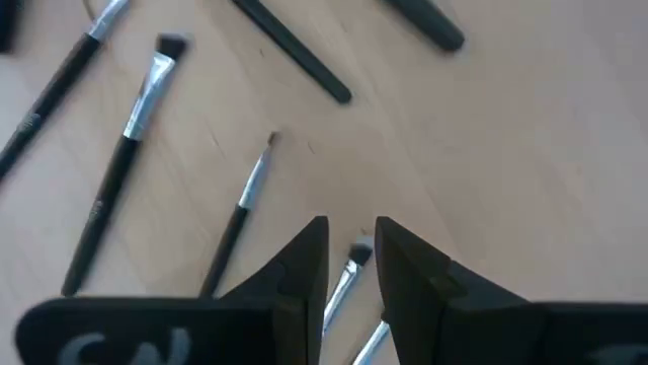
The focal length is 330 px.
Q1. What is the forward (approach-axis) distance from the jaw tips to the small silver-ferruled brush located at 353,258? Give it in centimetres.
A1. 3.3 cm

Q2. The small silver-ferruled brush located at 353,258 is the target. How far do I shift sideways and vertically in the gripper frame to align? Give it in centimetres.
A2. right: 0.3 cm / down: 2.9 cm

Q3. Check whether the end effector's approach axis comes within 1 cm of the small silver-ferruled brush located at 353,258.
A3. no

